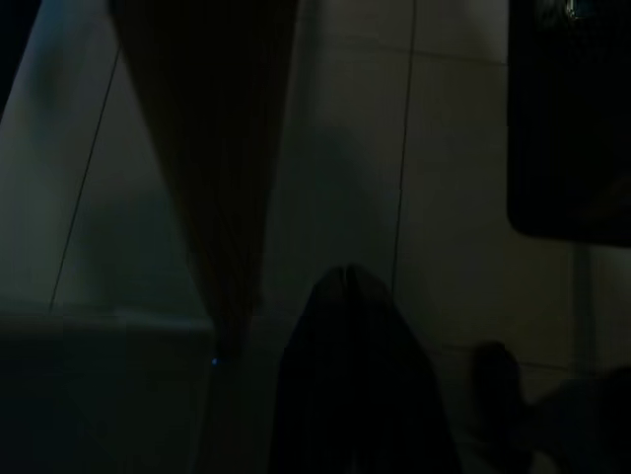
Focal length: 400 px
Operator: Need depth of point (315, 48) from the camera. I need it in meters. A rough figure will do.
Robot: Along the camera's viewing axis, point (315, 48) is 0.83 meters out.
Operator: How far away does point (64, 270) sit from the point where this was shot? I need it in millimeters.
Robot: Point (64, 270) sits 685 millimeters from the camera.
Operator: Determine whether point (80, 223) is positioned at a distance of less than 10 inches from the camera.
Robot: no
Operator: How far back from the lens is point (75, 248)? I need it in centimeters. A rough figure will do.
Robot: Point (75, 248) has a depth from the camera of 70 centimeters.
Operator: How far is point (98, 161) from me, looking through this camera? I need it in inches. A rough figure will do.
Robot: Point (98, 161) sits 30 inches from the camera.
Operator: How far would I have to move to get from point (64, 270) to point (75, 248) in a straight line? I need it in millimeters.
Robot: As the crow flies, point (64, 270) to point (75, 248) is 43 millimeters.
